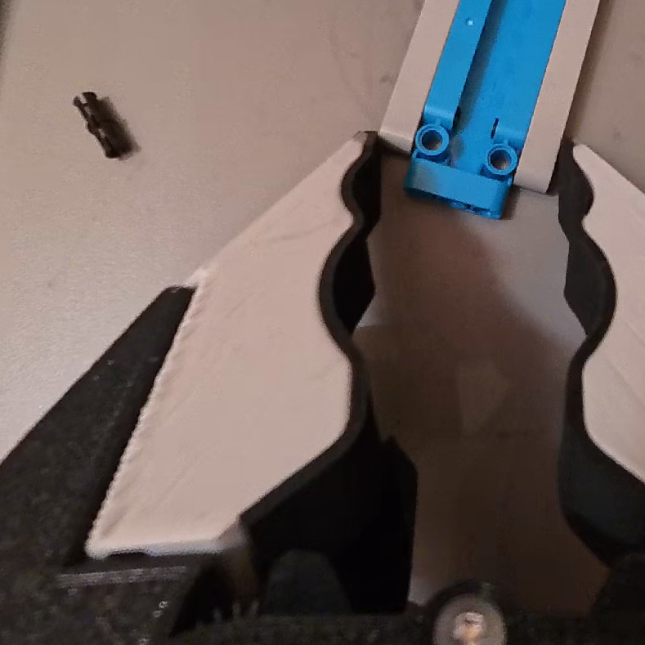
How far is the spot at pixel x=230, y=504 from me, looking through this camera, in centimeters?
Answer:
7.3 centimeters
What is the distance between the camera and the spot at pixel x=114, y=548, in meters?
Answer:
0.072 meters
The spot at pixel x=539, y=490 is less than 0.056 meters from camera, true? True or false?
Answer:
False
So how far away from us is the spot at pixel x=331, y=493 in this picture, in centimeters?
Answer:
7.5 centimeters
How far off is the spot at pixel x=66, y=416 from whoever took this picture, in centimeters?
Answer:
8.5 centimeters
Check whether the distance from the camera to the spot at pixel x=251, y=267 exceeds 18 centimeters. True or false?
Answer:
False
